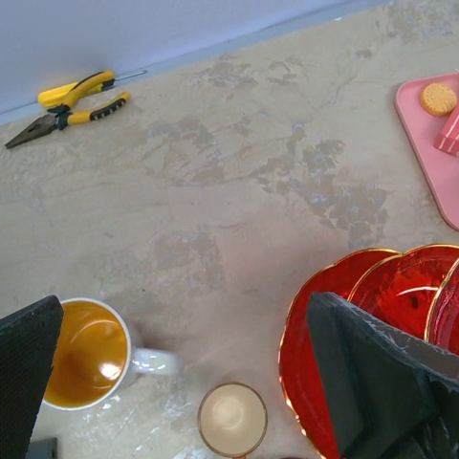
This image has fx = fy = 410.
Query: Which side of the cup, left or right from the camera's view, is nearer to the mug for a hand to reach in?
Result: left
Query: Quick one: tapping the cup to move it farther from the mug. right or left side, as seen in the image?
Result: left
